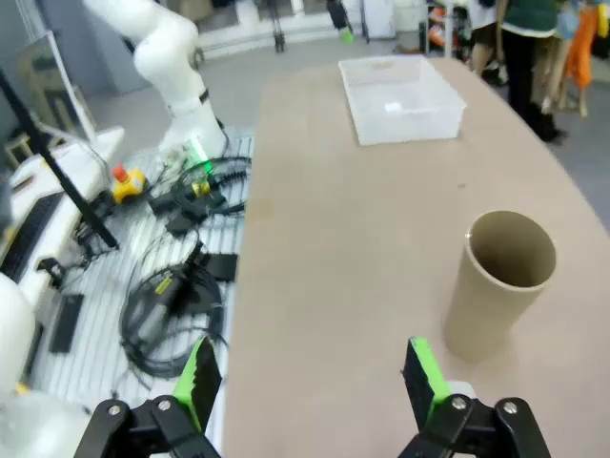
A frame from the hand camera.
In the depth comparison of pixel <535, 274> and pixel <322, 149>, the closer one is pixel <535, 274>.
For pixel <122, 293> versus pixel <236, 93>, the deeper object is pixel <236, 93>.
The distance between the lens and pixel <541, 251> is 0.256 m.
From where the picture was taken, pixel <50, 190> is about 0.890 m away.
The camera is separated from pixel <261, 430> by 0.325 m.
The estimated distance from pixel <535, 274> to pixel <122, 293> is 0.721 m.
